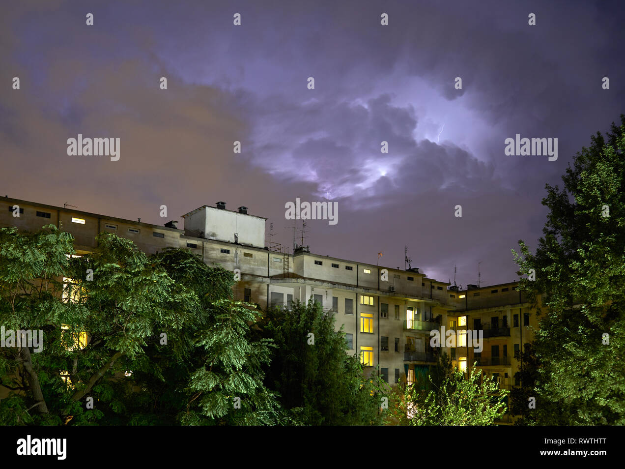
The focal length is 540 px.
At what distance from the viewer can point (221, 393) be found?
23773 millimetres

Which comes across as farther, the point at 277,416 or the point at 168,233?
the point at 168,233

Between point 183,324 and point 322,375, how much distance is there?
1071 cm

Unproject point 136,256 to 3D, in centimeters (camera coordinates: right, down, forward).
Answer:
(-778, 99, 2366)

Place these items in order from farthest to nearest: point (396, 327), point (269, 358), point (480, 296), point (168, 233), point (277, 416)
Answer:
point (480, 296), point (396, 327), point (168, 233), point (269, 358), point (277, 416)

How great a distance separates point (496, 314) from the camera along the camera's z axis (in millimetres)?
65417

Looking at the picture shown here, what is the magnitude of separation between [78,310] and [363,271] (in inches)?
1451

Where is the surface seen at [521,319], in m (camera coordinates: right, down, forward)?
(24.00, 9.76, 61.70)

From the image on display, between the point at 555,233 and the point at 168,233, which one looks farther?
the point at 168,233

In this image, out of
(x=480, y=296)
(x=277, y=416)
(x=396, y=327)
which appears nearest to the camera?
(x=277, y=416)

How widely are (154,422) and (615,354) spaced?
20.9 meters

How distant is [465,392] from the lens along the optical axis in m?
31.7

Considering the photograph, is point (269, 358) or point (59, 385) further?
point (269, 358)

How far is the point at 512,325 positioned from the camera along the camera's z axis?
2467 inches

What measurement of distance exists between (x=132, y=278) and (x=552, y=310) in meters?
21.0

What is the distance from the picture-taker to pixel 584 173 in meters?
26.6

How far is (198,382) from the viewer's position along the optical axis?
23.6 m

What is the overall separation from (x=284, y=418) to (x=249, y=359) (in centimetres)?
351

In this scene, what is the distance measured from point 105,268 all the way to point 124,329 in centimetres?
269

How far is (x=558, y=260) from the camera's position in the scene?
27.6 metres

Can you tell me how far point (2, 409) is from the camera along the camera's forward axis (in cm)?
1931

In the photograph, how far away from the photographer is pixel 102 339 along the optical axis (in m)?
24.2

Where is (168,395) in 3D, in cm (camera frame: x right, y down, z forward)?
(-707, 791, 2625)
